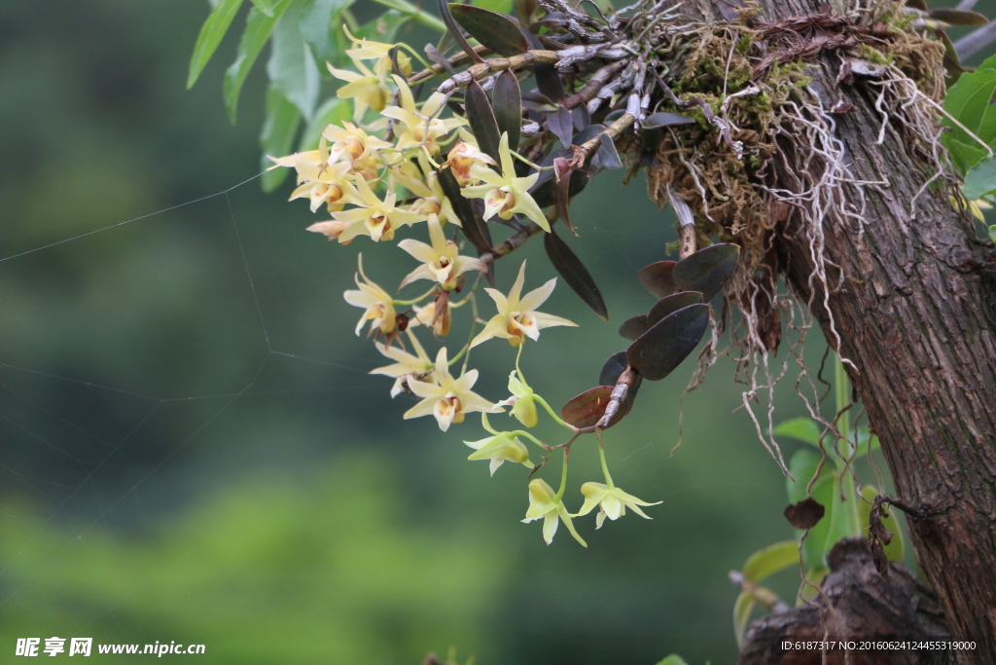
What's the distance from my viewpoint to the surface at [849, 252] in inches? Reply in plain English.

It's 10.5 inches away.

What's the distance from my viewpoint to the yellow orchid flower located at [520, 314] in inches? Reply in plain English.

It's 10.1 inches away.

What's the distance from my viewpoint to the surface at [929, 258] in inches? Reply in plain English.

It's 10.2 inches away.

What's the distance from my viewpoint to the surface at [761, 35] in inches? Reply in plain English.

It's 11.3 inches away.

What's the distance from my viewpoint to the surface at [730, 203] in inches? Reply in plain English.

It's 10.9 inches away.

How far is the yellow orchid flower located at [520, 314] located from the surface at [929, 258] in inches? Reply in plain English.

Straight line: 5.6 inches.

